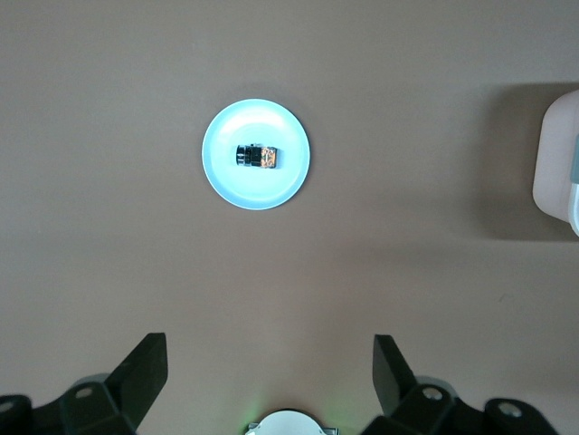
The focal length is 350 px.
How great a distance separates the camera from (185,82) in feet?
1.965

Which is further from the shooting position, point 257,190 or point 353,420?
point 353,420

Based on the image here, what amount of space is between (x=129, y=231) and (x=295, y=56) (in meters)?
0.437

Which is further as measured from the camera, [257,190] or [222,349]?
[222,349]

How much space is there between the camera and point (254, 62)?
0.583 m

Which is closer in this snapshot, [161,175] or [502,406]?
[502,406]

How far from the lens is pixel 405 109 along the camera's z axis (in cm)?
57.8

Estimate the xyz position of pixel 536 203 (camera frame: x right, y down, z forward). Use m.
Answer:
(0.412, -0.030, 0.588)

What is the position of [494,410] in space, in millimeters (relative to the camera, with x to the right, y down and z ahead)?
(56, 53, 97)

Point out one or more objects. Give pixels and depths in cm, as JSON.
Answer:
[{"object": "light blue plate", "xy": [227, 187], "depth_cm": 62.5}, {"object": "orange switch", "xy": [257, 157], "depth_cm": 58.6}]

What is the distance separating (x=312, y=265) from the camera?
64.8 cm

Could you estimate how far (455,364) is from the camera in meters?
0.666

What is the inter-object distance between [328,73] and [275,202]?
0.760 feet

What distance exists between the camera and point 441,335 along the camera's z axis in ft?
2.151

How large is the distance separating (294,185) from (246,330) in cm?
30.2

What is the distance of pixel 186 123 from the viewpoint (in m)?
0.613

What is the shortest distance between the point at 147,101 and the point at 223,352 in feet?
1.625

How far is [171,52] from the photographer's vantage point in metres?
0.591
